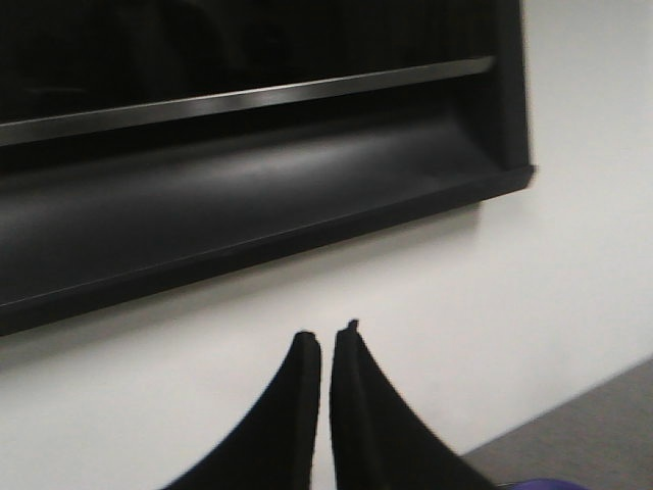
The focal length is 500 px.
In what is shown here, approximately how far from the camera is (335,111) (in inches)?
17.27

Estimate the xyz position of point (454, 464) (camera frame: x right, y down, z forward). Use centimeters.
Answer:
(1.7, 3.1, 6.6)

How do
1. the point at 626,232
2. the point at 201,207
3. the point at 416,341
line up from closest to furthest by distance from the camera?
the point at 201,207 → the point at 416,341 → the point at 626,232

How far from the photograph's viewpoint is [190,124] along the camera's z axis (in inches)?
15.26

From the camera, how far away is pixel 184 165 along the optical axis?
383mm

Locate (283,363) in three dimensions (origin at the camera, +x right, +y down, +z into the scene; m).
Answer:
(-0.008, 0.025, 0.092)

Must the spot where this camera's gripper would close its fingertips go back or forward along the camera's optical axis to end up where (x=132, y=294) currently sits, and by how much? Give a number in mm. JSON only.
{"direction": "forward", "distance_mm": 238}

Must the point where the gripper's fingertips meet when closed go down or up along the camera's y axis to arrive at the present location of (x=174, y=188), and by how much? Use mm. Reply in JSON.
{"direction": "up", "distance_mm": 60}

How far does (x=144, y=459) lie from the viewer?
0.43 metres

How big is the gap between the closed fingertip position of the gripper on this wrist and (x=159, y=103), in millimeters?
271

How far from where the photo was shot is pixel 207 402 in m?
0.45

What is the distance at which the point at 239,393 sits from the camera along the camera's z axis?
46.2 centimetres

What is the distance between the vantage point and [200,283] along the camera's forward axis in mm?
433

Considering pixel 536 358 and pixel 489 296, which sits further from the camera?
pixel 536 358

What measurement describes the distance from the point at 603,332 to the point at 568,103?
11.92 inches

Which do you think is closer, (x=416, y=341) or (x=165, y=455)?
(x=165, y=455)

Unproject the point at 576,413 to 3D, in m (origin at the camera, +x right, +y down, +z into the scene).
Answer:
(0.305, 0.231, 0.620)

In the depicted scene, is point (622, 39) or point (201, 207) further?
point (622, 39)

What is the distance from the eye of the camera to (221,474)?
2.44 inches

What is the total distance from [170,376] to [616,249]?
1.824 feet

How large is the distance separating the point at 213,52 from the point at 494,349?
0.44 meters

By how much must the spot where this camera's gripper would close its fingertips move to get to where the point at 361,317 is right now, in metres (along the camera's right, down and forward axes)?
(0.035, 0.061, 0.391)

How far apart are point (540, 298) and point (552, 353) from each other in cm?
7.8

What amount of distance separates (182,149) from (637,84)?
55.0cm

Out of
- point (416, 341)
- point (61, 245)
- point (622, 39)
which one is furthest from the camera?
point (622, 39)

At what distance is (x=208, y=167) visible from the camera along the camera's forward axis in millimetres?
389

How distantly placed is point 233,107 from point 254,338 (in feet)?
0.70
